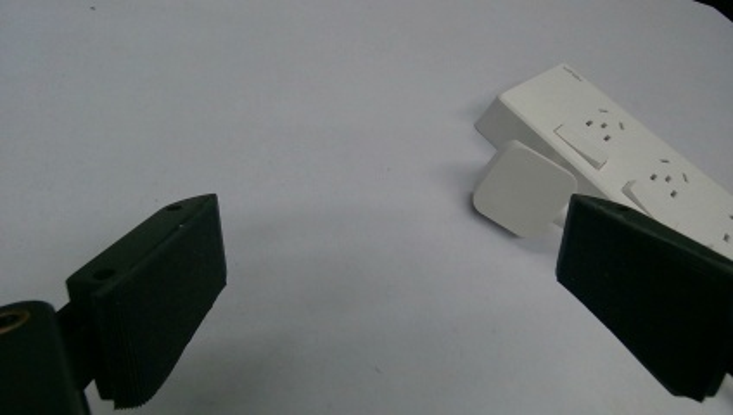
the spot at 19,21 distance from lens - 0.161 metres
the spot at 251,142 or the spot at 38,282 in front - the spot at 38,282
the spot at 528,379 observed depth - 0.142 metres
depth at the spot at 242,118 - 0.169 metres
